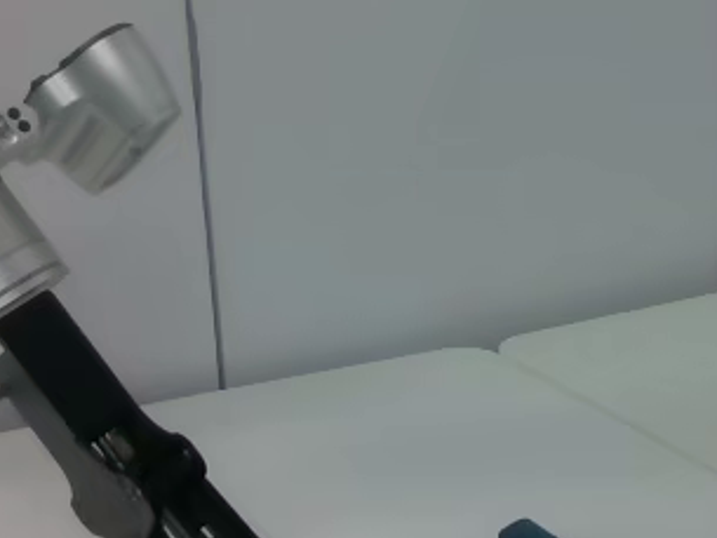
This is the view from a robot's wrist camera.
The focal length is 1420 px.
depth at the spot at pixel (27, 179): 33.5 inches.
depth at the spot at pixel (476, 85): 36.7 inches.
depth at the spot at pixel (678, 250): 40.4 inches.
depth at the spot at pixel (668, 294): 40.7 inches.
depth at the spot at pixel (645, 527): 26.7 inches.
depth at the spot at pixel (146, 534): 22.4 inches.
